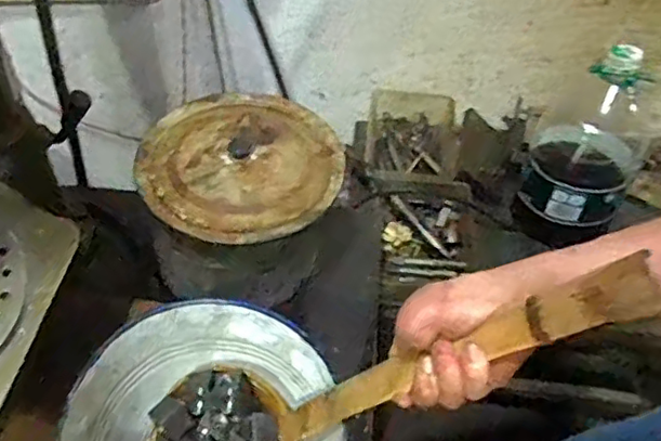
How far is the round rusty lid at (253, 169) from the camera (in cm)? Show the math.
Opposite edges: (133, 169), (345, 169)
Actual size ≈ 26.8 cm
Apparent size = 345 − 133 = 212 px
Focal length ≈ 640 px
Depth = focal length × actual size ÷ apparent size = 640 × 26.8 ÷ 212 = 80.9 cm
